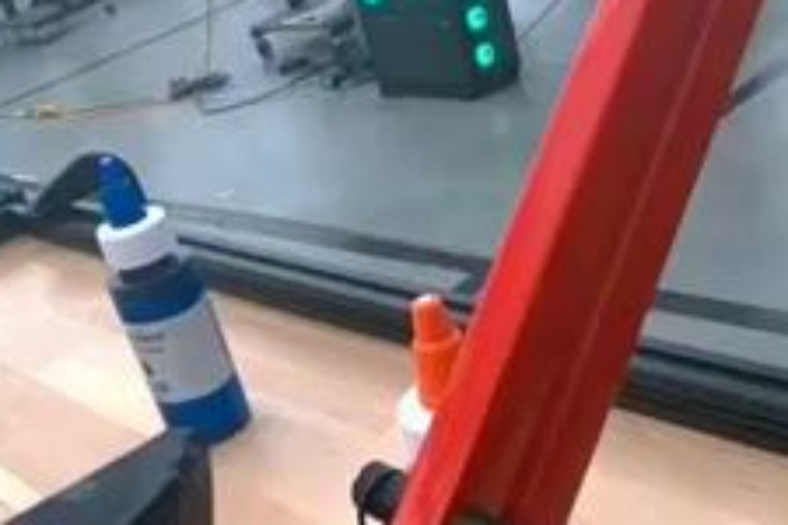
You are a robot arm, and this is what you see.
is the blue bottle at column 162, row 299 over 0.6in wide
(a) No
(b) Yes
(b) Yes
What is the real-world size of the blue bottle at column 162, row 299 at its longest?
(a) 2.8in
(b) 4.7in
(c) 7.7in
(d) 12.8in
(b) 4.7in
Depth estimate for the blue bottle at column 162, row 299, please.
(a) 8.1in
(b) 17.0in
(b) 17.0in
